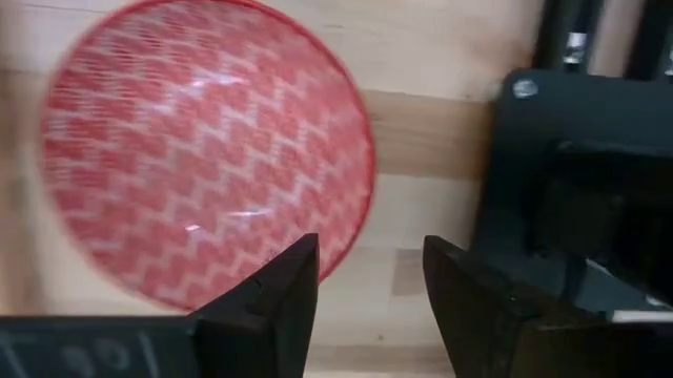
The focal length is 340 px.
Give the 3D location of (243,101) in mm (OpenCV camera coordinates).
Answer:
(-51, -48, 178)

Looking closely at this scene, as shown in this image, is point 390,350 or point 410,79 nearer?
point 410,79

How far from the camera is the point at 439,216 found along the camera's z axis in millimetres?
213

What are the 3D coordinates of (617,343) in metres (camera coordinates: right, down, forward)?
(0.032, 0.018, 0.039)

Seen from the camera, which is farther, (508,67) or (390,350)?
(390,350)

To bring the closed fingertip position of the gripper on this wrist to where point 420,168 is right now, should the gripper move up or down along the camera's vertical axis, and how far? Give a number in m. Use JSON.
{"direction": "up", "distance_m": 0.032}

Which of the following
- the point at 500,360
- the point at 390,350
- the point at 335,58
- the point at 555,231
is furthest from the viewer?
the point at 390,350

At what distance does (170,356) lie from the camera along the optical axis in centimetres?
3.4

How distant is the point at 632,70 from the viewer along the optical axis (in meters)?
0.19

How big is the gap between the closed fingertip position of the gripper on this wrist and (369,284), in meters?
0.12

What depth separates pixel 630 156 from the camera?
160 millimetres

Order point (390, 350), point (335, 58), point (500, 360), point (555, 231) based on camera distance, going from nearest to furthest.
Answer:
1. point (500, 360)
2. point (555, 231)
3. point (335, 58)
4. point (390, 350)

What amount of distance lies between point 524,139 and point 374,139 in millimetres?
79

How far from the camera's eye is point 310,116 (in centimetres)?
18.4

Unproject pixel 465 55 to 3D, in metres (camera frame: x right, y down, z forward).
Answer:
(0.069, -0.076, 0.189)

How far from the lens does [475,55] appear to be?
0.19 m

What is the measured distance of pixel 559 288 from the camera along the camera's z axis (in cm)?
20.0

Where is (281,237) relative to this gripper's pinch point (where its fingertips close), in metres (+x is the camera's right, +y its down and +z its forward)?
(-0.044, 0.007, 0.083)

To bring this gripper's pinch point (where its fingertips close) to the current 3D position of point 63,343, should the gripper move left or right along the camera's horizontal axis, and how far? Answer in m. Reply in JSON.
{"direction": "left", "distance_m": 0.039}

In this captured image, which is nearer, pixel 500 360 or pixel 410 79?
pixel 500 360

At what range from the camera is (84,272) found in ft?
0.64

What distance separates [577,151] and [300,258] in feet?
0.50

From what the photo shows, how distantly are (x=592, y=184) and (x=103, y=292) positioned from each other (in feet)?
0.86

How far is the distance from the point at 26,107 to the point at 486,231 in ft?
0.81

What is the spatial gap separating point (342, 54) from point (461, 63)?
67 mm

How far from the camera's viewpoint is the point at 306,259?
0.282ft
